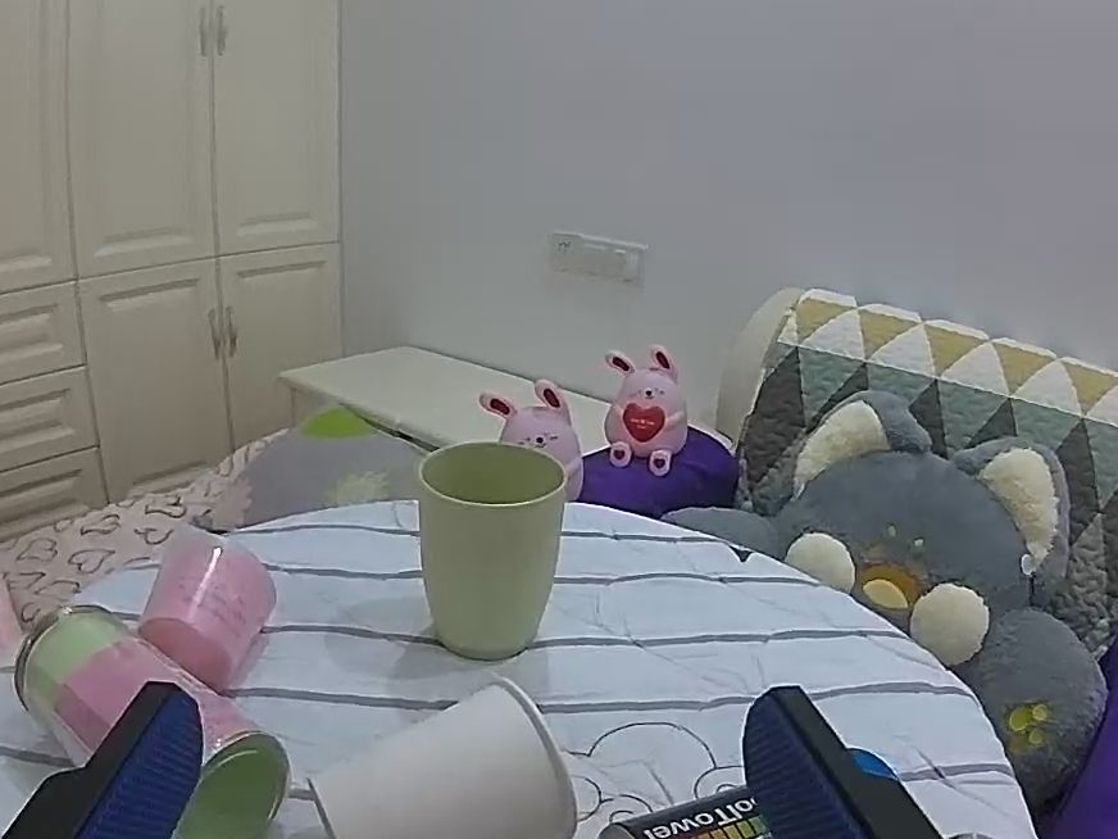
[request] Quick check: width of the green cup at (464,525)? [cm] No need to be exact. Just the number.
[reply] 7
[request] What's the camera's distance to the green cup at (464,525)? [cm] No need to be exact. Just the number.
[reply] 39
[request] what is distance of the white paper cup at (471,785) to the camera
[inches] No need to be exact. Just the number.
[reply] 11
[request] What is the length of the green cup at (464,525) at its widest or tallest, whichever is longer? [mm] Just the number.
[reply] 120
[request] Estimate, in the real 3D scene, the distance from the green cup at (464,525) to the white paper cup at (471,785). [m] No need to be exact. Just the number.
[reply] 0.15
